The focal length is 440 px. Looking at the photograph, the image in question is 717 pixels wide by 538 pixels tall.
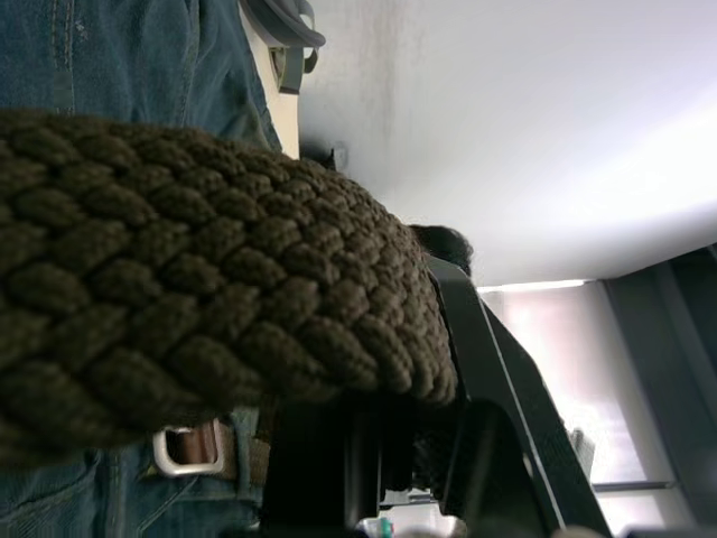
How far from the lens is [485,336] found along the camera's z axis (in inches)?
2.59

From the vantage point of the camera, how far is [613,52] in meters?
0.887

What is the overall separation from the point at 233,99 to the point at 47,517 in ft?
1.010

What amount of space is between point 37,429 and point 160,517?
235 millimetres

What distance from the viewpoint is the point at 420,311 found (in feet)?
0.195

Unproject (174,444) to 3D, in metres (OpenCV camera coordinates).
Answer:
(-0.097, 0.094, 0.232)

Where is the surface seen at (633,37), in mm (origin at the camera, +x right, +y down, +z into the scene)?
(543, -451, 852)

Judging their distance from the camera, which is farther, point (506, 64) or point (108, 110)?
point (506, 64)

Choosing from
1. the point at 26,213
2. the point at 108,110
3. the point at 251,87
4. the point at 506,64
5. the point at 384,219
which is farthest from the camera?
the point at 506,64

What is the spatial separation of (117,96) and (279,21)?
1.252ft

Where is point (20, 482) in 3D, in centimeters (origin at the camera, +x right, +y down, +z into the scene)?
(-10.6, 6.8, 13.8)

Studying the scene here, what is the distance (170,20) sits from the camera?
10.04 inches

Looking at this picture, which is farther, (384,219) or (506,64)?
(506,64)

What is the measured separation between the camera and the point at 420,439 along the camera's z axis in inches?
2.53

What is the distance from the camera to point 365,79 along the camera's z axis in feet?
2.903

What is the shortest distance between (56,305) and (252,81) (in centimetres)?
43.0

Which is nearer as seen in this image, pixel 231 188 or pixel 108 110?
pixel 231 188

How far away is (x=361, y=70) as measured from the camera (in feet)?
2.816

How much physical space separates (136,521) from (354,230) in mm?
220

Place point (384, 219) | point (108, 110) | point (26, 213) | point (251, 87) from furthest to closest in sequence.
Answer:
point (251, 87) → point (108, 110) → point (384, 219) → point (26, 213)

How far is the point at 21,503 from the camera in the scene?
0.140 meters

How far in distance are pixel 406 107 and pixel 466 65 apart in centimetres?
16.4

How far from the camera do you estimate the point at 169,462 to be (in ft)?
0.739
